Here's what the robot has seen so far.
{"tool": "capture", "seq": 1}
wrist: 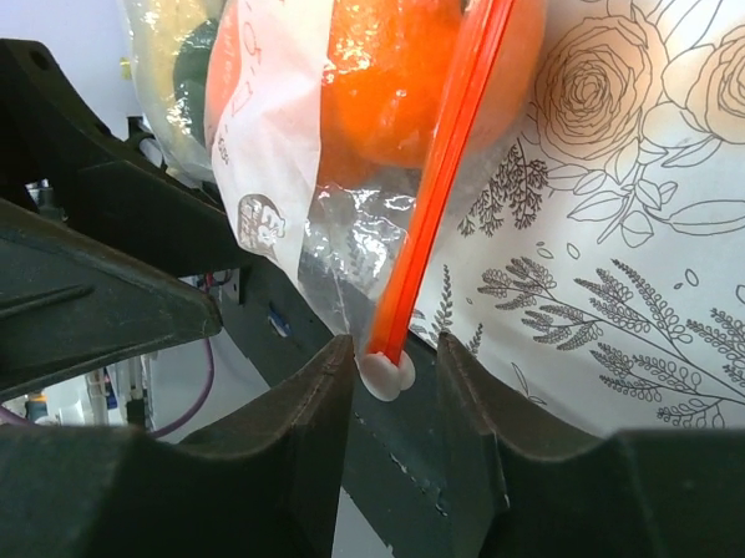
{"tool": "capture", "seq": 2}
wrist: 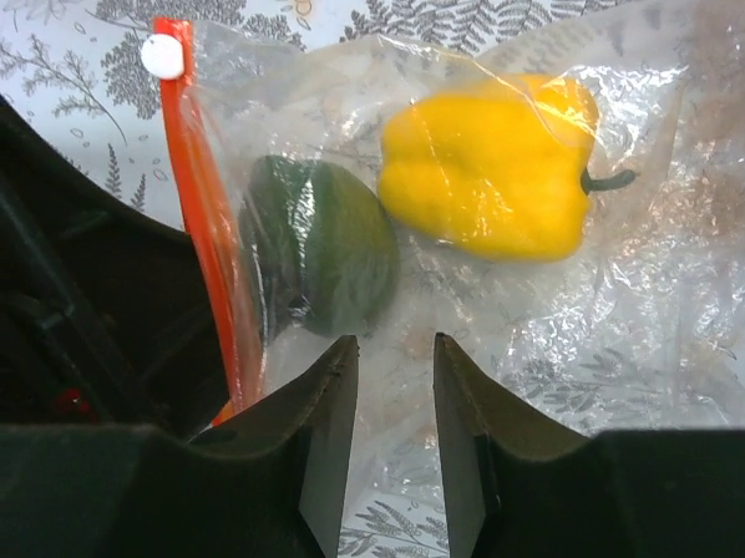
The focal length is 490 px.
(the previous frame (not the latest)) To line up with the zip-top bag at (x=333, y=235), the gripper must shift left.
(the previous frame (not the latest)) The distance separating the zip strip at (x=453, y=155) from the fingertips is 2.5 in.
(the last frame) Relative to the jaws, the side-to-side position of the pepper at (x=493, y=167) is 1.4 in right.
